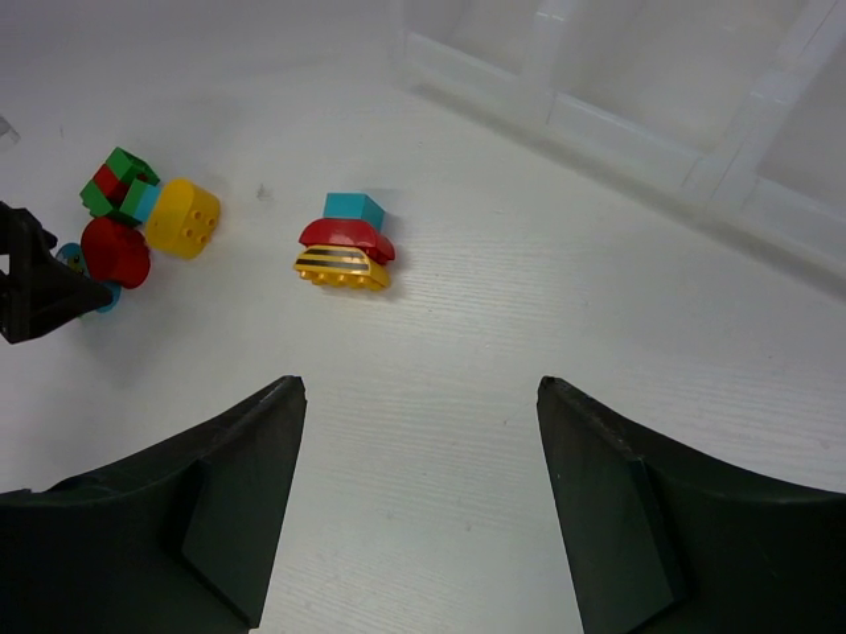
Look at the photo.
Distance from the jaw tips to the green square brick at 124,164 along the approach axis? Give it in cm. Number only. 31.6
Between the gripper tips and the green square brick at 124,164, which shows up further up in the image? the green square brick at 124,164
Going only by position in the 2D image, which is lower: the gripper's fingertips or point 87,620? point 87,620
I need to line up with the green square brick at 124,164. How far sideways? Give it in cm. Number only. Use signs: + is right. -26.2
